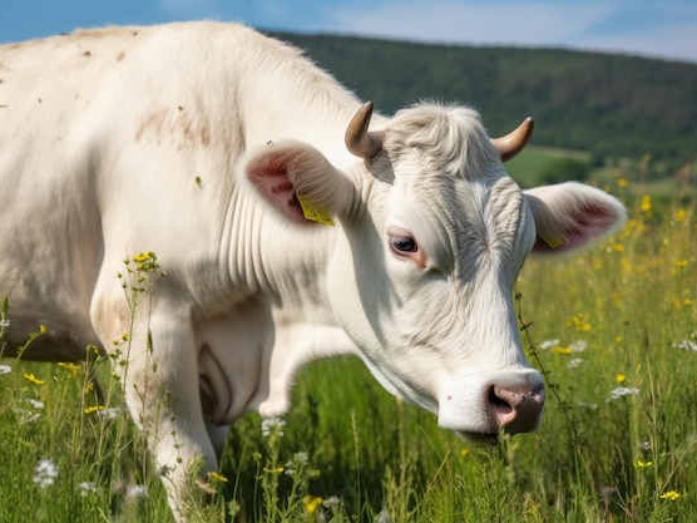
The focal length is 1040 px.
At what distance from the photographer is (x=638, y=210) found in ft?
33.2

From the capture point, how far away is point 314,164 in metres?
4.37

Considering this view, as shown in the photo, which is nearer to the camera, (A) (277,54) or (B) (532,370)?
(B) (532,370)

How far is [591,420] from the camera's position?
5.55 meters

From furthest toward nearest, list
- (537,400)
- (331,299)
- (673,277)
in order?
(673,277) → (331,299) → (537,400)

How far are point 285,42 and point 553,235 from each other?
72.5 inches

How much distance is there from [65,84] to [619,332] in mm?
3964

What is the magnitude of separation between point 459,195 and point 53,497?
6.46 ft

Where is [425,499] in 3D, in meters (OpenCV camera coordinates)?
(0.32, 0.98, 4.25)

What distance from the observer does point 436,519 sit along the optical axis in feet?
13.7

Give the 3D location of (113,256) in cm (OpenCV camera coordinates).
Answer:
(-116, -2, 507)

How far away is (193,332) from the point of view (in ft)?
16.7

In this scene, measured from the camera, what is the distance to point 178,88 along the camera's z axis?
513 cm

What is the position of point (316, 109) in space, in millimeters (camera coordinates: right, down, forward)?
(-159, -753, 5135)

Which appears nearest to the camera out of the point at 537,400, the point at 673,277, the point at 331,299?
the point at 537,400

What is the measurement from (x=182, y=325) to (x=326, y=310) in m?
0.69

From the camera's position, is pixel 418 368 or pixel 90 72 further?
pixel 90 72

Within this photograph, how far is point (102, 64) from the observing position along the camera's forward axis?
17.7ft

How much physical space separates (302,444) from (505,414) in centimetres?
233

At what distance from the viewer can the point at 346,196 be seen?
4.44 metres

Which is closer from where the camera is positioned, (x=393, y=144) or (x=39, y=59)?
(x=393, y=144)

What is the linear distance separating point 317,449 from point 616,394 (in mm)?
2103

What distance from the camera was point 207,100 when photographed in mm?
5108
